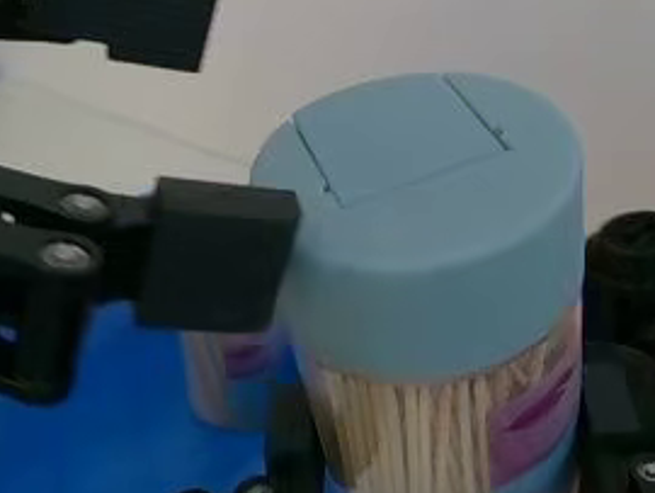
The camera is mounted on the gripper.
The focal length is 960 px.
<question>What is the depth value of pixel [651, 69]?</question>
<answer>about 45.4 cm</answer>
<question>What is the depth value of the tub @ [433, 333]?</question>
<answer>about 12.5 cm</answer>
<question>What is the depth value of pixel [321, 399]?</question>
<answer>about 14.7 cm</answer>
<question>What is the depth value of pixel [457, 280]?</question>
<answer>about 12.0 cm</answer>
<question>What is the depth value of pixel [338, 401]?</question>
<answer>about 14.4 cm</answer>
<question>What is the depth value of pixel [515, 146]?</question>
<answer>about 13.6 cm</answer>
